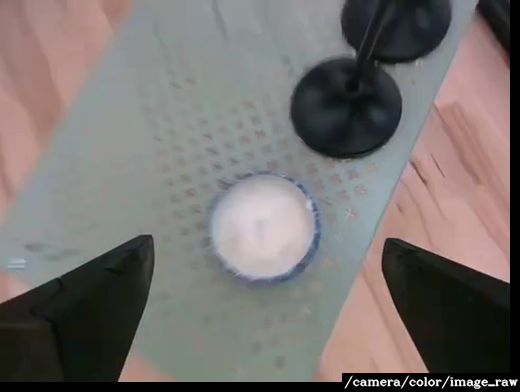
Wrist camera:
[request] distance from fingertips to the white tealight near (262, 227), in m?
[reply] about 0.075 m
